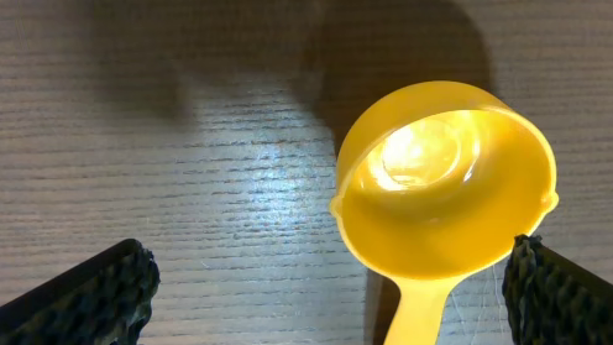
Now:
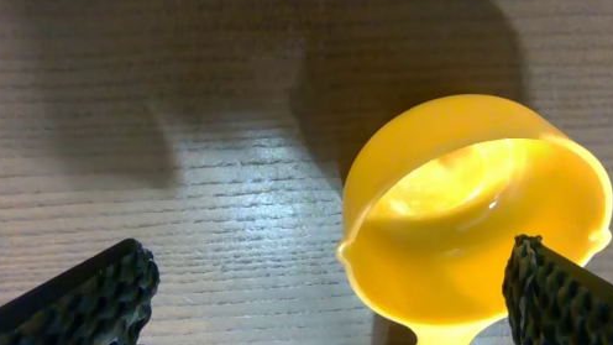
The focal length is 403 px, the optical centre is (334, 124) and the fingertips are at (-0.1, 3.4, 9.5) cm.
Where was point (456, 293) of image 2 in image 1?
[435, 255]
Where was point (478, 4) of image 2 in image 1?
[448, 9]
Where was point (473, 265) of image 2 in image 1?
[450, 233]
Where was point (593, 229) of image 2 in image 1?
[544, 192]
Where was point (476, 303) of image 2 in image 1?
[451, 263]
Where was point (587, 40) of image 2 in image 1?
[541, 39]
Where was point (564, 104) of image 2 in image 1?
[525, 94]
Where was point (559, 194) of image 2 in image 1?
[517, 166]
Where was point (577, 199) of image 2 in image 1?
[530, 167]
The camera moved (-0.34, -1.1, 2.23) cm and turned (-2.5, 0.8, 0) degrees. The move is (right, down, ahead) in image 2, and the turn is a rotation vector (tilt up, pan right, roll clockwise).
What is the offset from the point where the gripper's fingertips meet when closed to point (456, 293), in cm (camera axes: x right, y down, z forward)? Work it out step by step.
In image 1: (435, 255)
Lens distortion: small
Corrected for the turn = (435, 255) rotated by (2.5, -0.8, 0) degrees = (428, 235)
Shift in y = 235 - 293 = -58 px
Pixels from centre = 235 - 124 = 111 px
Depth = (focal length × move down - pixels from centre × move ahead) / shift = (403 × (-1.1) - 111 × 2.23) / (-58) = (-443.3 - 247.53) / (-58) = -690.83 / (-58) = 11.9 cm
Right of the camera = (x - centre x) × depth / focal length = (456 - 334) × 11.9 / 403 = 3.6 cm
Down from the camera = (y - centre y) × depth / focal length = (293 - 124) × 11.9 / 403 = 5.0 cm
From the fingertips = (right, down, depth) - fingertips = (3.6, 5.0, 11.9) - (-0.1, 3.4, 9.5) = (3.7, 1.6, 2.4) cm
Would closing now pinch that exact spot? no
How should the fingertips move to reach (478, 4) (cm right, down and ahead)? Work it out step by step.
In image 1: (448, 9)
Lens distortion: small
Corrected for the turn = (448, 9) rotated by (2.5, -0.8, 0) degrees = (443, -10)
Shift in x = 443 - 478 = -35 px
Pixels from centre = 443 - 334 = 109 px
Depth = (focal length × move right - pixels from centre × move ahead) / shift = (403 × (-0.34) - 109 × 2.23) / (-35) = (-137.02 - 243.07) / (-35) = -380.09 / (-35) = 10.9 cm
Right of the camera = (x - centre x) × depth / focal length = (478 - 334) × 10.9 / 403 = 3.9 cm
Down from the camera = (y - centre y) × depth / focal length = (4 - 124) × 10.9 / 403 = -3.2 cm
From the fingertips = (right, down, depth) - fingertips = (3.9, -3.2, 10.9) - (-0.1, 3.4, 9.5) = (4.0, -6.6, 1.4) cm
Would closing now pinch that exact spot? no
